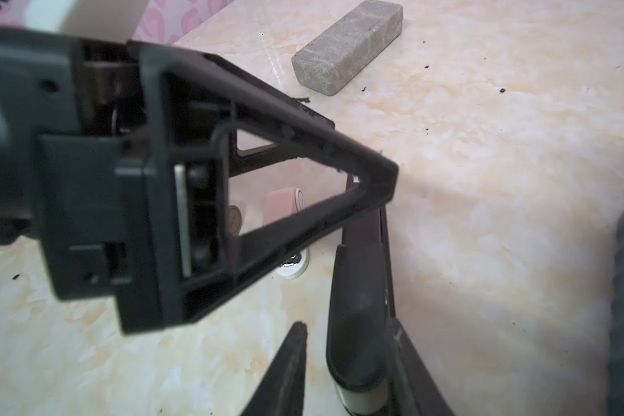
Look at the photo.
the grey speckled block at (331, 59) L/R of the gripper = Left.
the grey speckled block at (331, 59) range from camera = 12.1 inches.
Up or down in image to aim the jaws at the grey speckled block at (331, 59) = Up.
